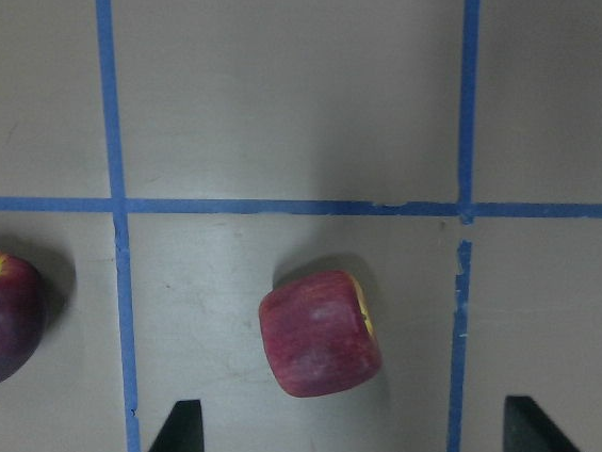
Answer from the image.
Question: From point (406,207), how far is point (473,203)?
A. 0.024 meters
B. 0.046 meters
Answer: B.

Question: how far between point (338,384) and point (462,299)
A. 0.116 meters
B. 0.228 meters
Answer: A.

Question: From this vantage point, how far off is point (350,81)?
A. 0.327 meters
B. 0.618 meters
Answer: A.

